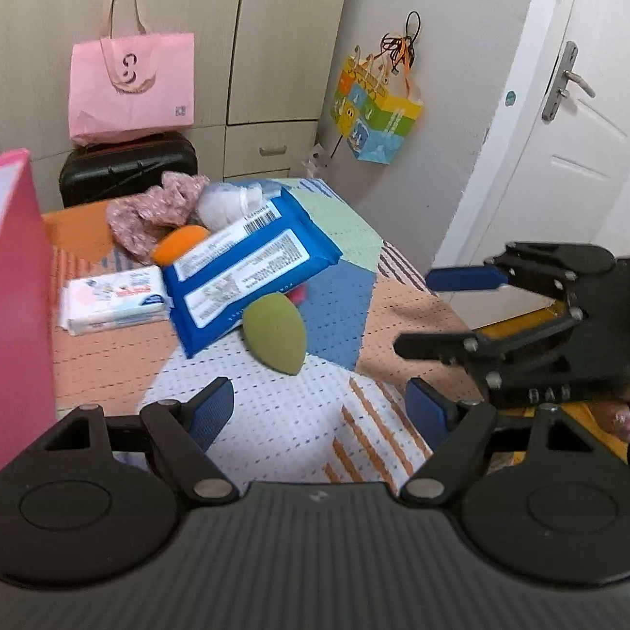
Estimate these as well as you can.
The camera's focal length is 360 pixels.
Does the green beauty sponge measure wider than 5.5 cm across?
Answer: no
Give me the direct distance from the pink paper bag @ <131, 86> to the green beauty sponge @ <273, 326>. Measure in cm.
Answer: 78.5
